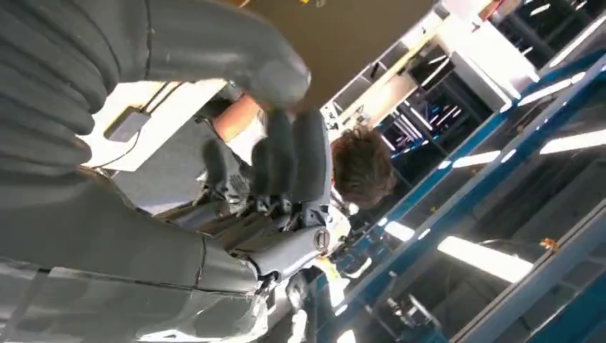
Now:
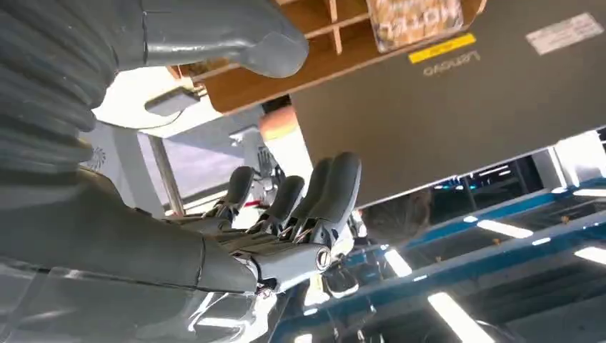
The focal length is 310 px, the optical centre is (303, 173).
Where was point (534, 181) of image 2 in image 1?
[483, 109]
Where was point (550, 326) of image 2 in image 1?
[547, 222]
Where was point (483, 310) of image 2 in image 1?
[488, 234]
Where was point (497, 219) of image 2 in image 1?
[467, 154]
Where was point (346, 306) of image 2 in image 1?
[373, 287]
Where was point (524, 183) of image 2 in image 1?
[475, 113]
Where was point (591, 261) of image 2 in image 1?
[556, 152]
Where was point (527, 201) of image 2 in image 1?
[485, 128]
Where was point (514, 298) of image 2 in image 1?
[509, 213]
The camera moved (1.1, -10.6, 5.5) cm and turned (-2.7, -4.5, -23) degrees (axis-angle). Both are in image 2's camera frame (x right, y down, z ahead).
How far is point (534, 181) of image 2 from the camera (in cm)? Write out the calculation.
Same point in image 1: (483, 109)
Lens distortion: small
With the camera's turn undone = (483, 109) rotated by (2.7, 4.5, 23) degrees = (532, 175)
Disparity in y = 175 - 181 = -6 px, too small to triangulate
Estimated depth ≈ 501.2 cm
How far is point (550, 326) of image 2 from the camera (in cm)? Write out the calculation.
Same point in image 1: (547, 222)
Lens distortion: small
With the camera's turn undone = (547, 222) rotated by (2.7, 4.5, 23) degrees = (546, 311)
Disparity in y = 311 - 326 = -15 px
Pixels from centre = 311 - 173 = 138 px
Depth = (focal length × move down - pixels from centre × move ahead) / disparity = (310 × (-10.6) - 138 × 5.5) / (-15) = (-3286 - 759) / (-15) = -4045 / (-15) = 269.7 cm
